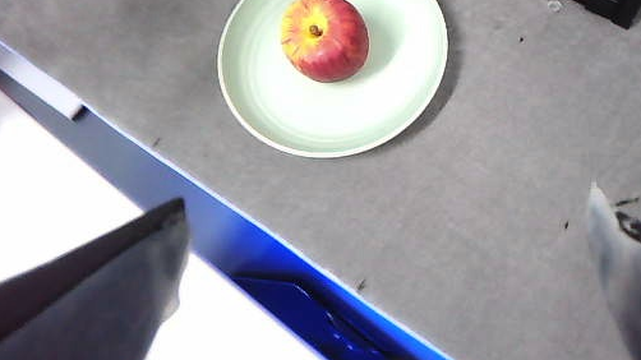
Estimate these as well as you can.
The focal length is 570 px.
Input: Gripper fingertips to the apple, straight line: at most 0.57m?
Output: yes
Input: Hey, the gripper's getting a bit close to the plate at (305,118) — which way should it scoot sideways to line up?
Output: left
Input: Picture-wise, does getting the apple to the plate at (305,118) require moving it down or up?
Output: down
